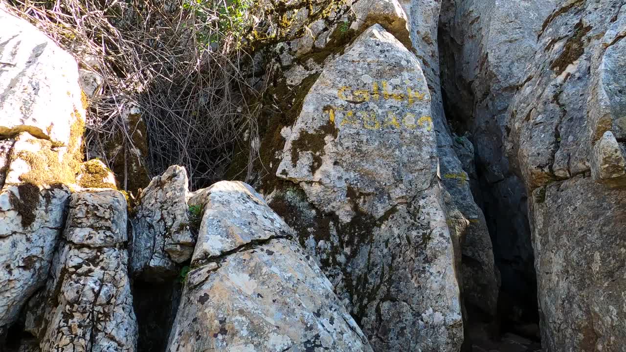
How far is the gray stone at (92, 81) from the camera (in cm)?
347.7
